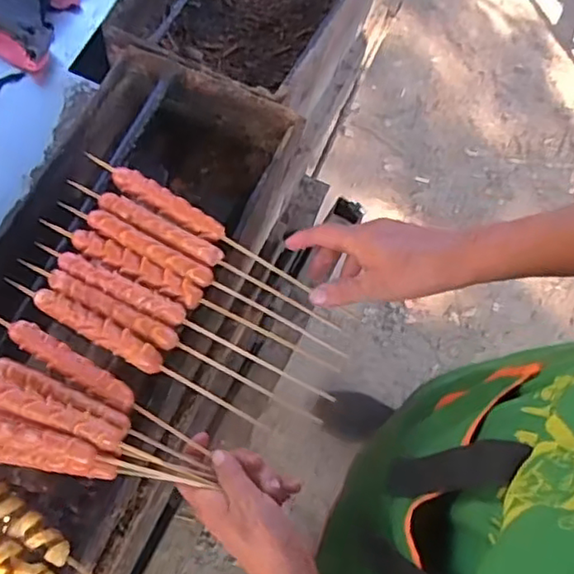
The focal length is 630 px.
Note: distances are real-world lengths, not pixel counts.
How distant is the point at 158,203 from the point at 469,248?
0.866 feet

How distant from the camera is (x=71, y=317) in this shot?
1.673 feet

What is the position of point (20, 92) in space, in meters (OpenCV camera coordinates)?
(-0.273, -0.198, 0.630)

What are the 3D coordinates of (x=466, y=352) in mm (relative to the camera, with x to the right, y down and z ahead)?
(372, 143, 1384)

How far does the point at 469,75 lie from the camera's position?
5.357 ft

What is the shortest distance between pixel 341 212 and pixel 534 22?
1.120m

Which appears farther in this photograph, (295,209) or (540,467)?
(295,209)

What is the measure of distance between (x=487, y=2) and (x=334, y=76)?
1.031 m

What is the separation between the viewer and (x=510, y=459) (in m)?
0.391

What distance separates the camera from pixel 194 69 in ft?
2.013

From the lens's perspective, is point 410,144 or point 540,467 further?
point 410,144

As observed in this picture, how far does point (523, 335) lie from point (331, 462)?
50.0 cm

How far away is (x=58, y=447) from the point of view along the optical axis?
0.452 m

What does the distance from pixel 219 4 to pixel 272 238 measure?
0.277 m

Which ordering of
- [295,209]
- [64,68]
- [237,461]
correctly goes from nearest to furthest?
[237,461] → [64,68] → [295,209]

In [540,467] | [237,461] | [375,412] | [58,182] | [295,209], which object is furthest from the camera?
[375,412]

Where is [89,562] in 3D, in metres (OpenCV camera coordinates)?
(-0.195, 0.272, 0.582)

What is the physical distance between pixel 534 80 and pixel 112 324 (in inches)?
56.78

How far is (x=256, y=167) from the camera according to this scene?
67.6cm

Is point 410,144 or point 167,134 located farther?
point 410,144

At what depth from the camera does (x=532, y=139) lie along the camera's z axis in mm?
1584

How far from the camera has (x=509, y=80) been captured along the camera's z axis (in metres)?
1.637

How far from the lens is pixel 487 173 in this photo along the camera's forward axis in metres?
1.548
